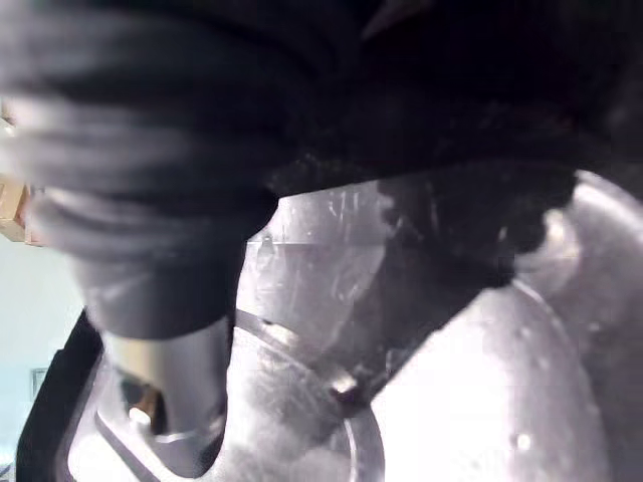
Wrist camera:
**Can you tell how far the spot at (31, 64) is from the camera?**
0.103 meters

